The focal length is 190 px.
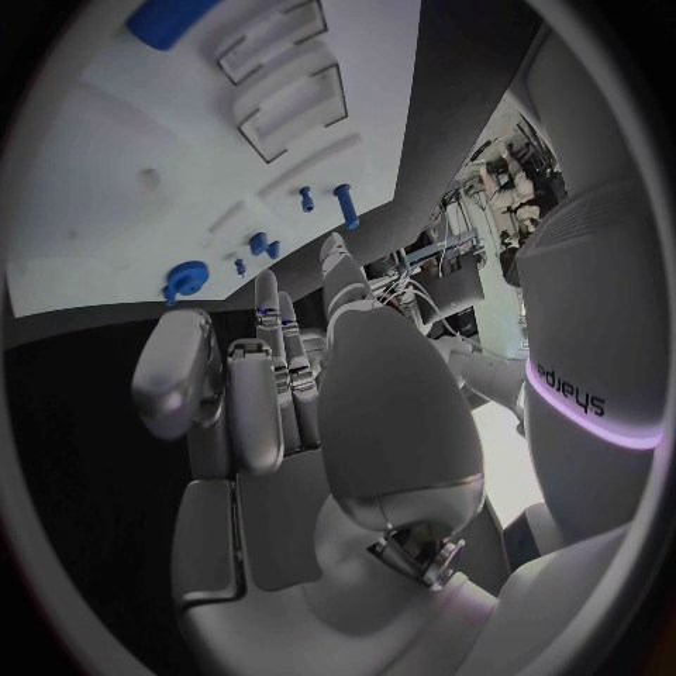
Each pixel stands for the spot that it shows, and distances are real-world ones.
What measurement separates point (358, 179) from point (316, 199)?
0.057m

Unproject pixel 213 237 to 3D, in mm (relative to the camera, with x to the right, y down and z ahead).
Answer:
(-144, -96, 190)

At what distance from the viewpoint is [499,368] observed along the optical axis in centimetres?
35.9

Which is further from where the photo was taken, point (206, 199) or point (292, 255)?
point (292, 255)

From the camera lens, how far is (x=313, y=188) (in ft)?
0.620

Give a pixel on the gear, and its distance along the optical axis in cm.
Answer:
[185,279], 21.0 cm

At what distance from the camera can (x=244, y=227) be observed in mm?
204

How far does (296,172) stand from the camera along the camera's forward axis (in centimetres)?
16.0

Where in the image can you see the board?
[111,182]

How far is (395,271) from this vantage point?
1.616 metres

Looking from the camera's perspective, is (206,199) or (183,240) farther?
(183,240)

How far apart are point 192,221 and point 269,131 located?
0.114 metres

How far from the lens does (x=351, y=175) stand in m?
0.192

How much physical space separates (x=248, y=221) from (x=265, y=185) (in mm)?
51

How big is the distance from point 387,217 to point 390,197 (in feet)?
0.311

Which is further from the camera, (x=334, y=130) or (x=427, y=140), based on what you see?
(x=427, y=140)

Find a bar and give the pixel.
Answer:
(172, 16)

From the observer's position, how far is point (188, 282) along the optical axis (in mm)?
212

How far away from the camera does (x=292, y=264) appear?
1.348 ft

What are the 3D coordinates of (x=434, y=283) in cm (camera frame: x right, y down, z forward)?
(83.5, -35.1, 141.2)
